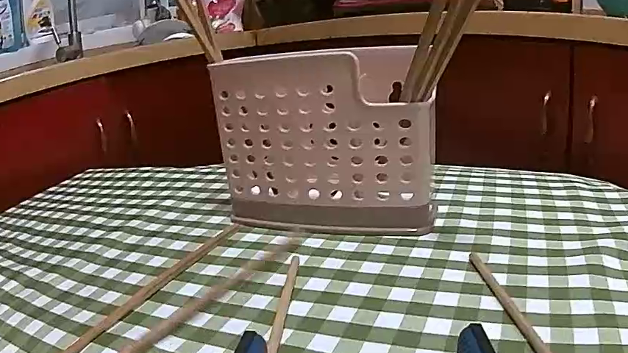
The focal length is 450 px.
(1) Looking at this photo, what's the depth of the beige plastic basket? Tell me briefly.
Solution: Estimated at 34.7cm.
